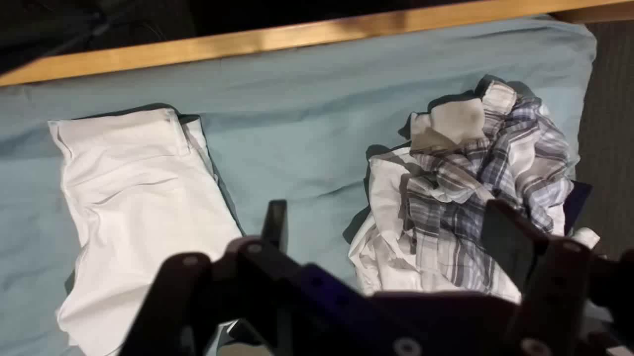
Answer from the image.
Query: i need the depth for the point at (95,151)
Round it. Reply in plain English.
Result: From the viewpoint of this photo, the point at (95,151) is 46 centimetres away.
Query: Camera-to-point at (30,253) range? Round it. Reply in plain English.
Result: The distance between the camera and the point at (30,253) comes out to 55 centimetres.
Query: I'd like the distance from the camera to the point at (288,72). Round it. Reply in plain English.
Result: By my estimate, the point at (288,72) is 47 centimetres from the camera.
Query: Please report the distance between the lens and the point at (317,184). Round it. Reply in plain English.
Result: By my estimate, the point at (317,184) is 55 centimetres from the camera.
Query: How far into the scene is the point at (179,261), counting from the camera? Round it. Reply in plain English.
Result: By my estimate, the point at (179,261) is 11 centimetres from the camera.
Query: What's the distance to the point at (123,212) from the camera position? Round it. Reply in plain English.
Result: Seen from the camera, the point at (123,212) lies at a depth of 50 centimetres.
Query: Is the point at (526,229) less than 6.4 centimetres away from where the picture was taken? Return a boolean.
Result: false
